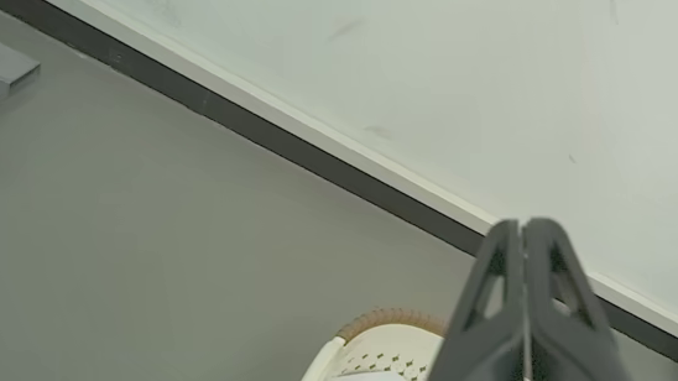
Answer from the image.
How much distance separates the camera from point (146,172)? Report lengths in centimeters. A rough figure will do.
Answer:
69
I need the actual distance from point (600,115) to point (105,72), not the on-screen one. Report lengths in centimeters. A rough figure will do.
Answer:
55
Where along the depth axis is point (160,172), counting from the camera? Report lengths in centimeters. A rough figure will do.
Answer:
69
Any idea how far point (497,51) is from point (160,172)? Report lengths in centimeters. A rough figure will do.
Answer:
37
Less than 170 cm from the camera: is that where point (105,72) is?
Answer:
yes
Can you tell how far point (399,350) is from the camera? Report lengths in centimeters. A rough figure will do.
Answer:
50
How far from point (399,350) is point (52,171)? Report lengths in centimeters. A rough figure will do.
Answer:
38
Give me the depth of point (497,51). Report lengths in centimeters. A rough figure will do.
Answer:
60
